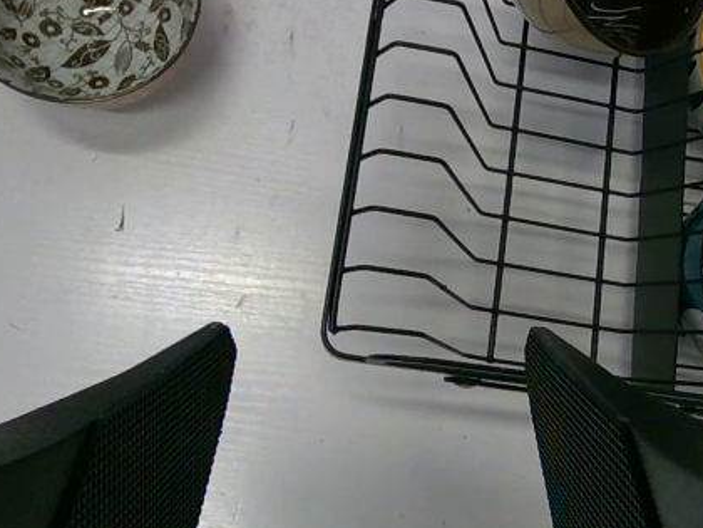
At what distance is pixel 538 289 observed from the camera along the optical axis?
379 millimetres

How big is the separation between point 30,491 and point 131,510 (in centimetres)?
2.8

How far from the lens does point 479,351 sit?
0.371 m

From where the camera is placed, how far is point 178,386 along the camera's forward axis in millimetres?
118

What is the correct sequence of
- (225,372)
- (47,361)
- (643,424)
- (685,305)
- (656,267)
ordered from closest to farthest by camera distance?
(643,424) < (225,372) < (685,305) < (656,267) < (47,361)

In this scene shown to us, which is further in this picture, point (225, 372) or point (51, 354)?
point (51, 354)

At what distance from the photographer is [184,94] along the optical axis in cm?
38.6

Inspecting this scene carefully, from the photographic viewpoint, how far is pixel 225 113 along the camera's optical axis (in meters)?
0.386

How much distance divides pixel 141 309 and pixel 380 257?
134 millimetres

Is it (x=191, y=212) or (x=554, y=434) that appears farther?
(x=191, y=212)

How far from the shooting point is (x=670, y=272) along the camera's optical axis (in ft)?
1.049

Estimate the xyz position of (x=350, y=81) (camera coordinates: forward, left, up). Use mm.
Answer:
(394, 0, 109)

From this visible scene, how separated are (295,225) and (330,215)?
0.068ft

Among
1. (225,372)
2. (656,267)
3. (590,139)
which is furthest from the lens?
(590,139)

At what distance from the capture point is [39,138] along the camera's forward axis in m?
0.377

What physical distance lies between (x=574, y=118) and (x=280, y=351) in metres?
0.227

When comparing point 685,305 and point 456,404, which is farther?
point 456,404

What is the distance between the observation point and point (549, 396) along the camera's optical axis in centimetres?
12.6

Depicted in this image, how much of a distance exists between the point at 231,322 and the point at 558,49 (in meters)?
0.260

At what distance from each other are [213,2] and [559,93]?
0.714 ft

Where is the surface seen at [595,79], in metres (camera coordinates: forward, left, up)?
(0.400, -0.153, 0.116)

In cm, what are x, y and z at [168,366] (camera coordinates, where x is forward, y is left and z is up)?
(11.6, 3.2, -1.8)

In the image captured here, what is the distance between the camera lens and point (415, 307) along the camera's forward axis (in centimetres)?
37.4
